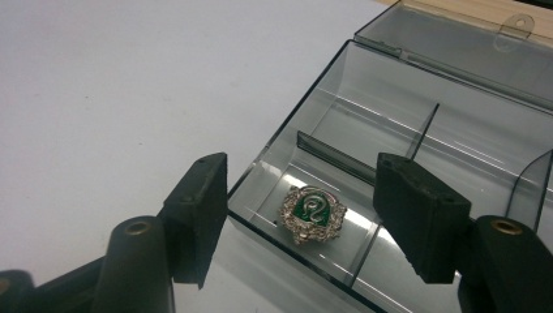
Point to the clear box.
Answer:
(418, 140)

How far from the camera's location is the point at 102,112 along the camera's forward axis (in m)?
0.21

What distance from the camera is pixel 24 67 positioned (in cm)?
23.5

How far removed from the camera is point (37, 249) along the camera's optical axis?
0.16 metres

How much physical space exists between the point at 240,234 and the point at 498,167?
156 millimetres

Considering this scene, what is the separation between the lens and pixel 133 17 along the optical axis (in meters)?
0.26

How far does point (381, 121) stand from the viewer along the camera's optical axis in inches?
7.38

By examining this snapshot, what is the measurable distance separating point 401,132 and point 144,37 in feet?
0.74

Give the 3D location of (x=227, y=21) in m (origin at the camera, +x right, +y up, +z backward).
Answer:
(-0.043, 0.121, -0.253)

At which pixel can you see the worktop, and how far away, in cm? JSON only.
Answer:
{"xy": [131, 84], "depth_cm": 21.9}

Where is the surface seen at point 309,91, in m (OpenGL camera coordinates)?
(0.017, 0.033, -0.147)

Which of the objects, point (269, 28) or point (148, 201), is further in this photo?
point (269, 28)

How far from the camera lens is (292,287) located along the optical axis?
0.14 meters

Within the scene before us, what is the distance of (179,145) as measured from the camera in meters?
0.19

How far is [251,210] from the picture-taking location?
0.15 metres

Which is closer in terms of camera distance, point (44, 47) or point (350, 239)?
point (350, 239)

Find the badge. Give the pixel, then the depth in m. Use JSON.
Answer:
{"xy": [312, 213], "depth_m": 0.150}

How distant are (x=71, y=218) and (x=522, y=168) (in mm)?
266

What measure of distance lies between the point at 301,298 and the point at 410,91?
13.6cm

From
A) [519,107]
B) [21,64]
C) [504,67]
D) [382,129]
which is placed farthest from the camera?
[21,64]
